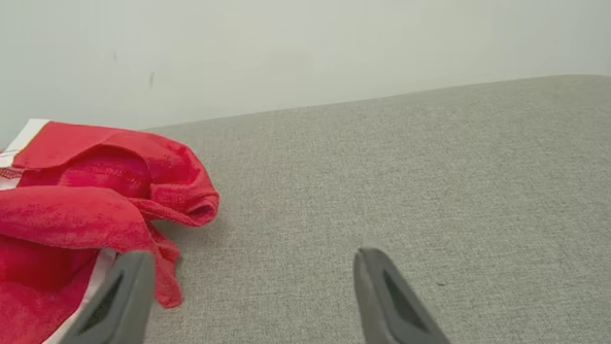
How far is point <22, 2> from point <3, 293>?
1. 109 millimetres 2. 171 millimetres 3. 268 millimetres 4. 419 millimetres
4
I'd like the distance from the camera to point <459, 32>.
1. 581 millimetres 2. 2524 millimetres 3. 1211 millimetres 4. 279 millimetres
1
Does the gap between the lens and point <22, 2> exceed 1200 millimetres?
1. Yes 2. No
2
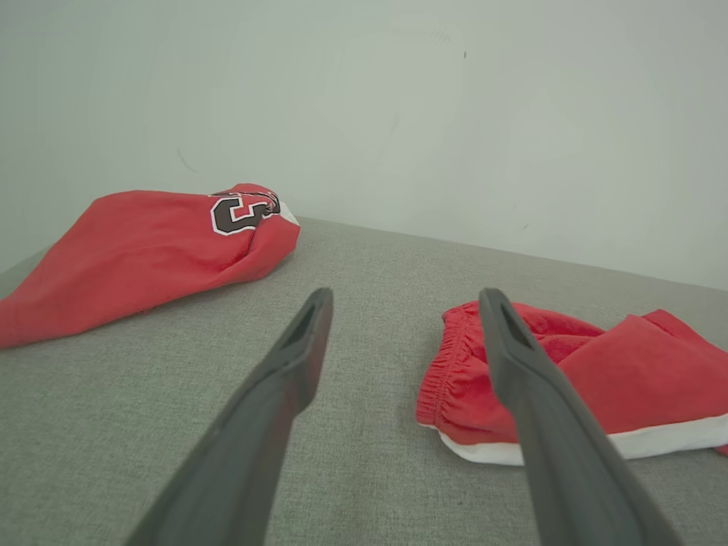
How far is the shorts seen at <597, 387> from point <229, 428>?
1. 160 millimetres 2. 228 millimetres
2
I'd like the distance from the camera to the shorts seen at <597, 387>.
1. 217 millimetres 2. 439 millimetres
1
Does the gap between the lens and point <462, 409> exceed 400 millimetres?
1. Yes 2. No
2
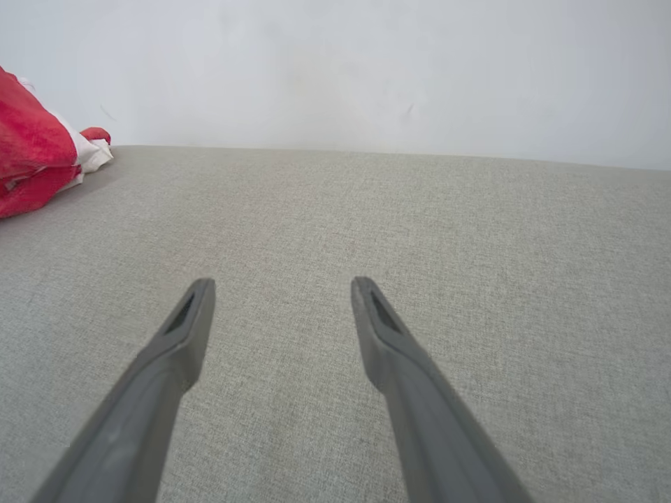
How far is point <352, 250> from point <405, 44>?
1. 662 millimetres 2. 329 millimetres 3. 81 millimetres 4. 163 millimetres
2
I'd like the distance from the camera to point <352, 250>.
1. 142 millimetres 2. 259 millimetres
2
Does the gap between the lens and point <281, 147> exceed 330 millimetres?
1. No 2. Yes
2
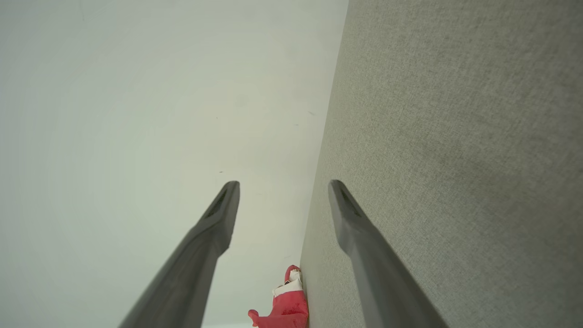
How far is point <412, 33> from point <334, 26>?
1. 350 millimetres 2. 745 millimetres
1
I'd like the distance from the camera to the garment seen at <284, 303>.
1. 509 millimetres 2. 1477 millimetres 3. 867 millimetres
1
Does the gap between the lens and point <305, 181> exceed 300 millimetres?
1. No 2. Yes
2
